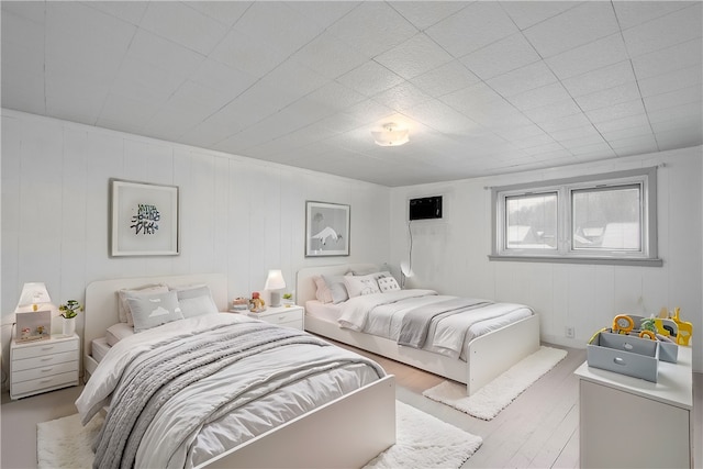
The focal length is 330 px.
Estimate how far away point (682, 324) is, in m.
2.31
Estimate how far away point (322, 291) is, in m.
4.73
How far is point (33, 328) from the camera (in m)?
2.74
